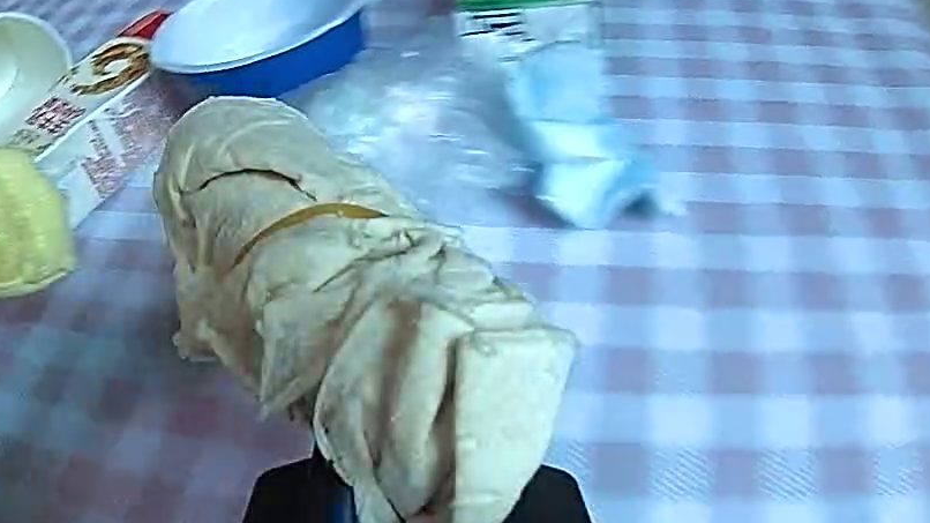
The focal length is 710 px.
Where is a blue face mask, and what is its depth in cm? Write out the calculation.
Pixel: (595, 176)
Edge pixels: (545, 44), (609, 221)
Size in the image = √((609 - 545)² + (221 - 44)²) = 188 px
True size ≈ 5.8 cm
Distance = focal length · true size / size in the image = 710 · 5.8 / 188 = 21.9 cm
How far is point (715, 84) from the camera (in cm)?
25.6
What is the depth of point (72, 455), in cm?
18.7
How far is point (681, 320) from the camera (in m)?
0.185
